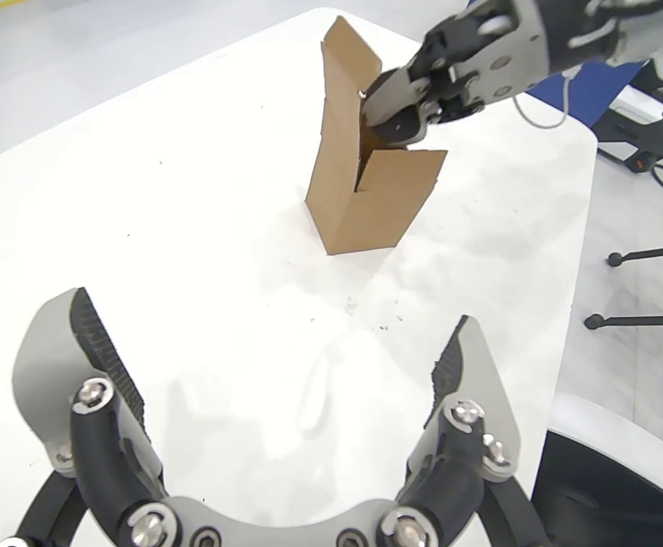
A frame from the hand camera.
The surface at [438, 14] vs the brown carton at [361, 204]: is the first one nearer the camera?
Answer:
no
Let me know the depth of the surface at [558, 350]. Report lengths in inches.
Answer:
14.3 inches
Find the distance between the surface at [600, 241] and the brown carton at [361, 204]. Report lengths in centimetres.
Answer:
186.6 centimetres
